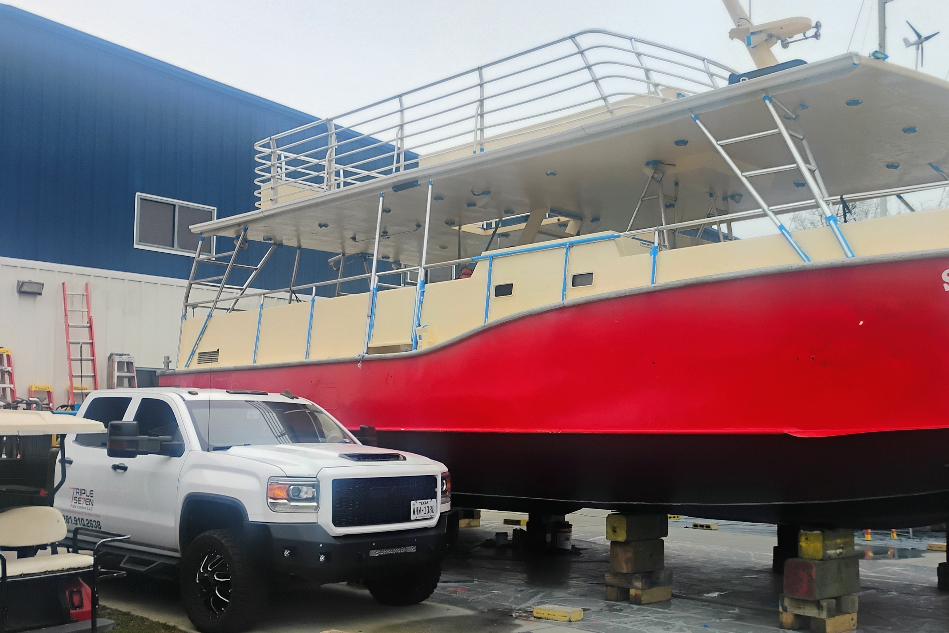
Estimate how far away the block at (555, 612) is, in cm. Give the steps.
Endpoints: (533, 610), (583, 615)
Real span ≈ 45.2 cm
Span in pixels = √((583 - 533)² + (615 - 610)²) = 50 px
Focal length ≈ 1020 px
Distance = focal length · real span / span in pixels = 1020 · 45.2 / 50 = 922.1 cm
